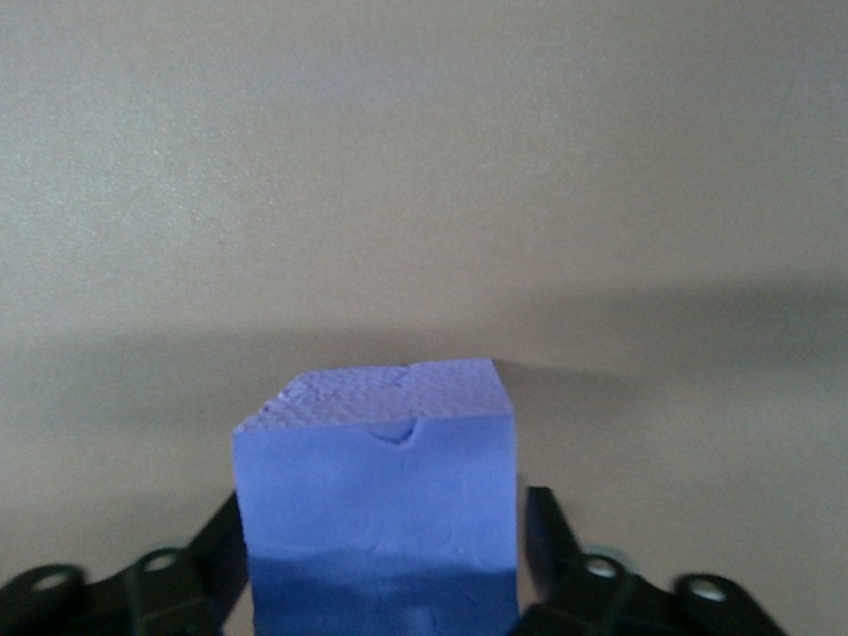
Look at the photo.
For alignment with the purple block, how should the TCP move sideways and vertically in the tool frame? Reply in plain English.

Aligning the claw with the purple block in the gripper's own frame takes 0.0 centimetres to the left and 3.7 centimetres up.

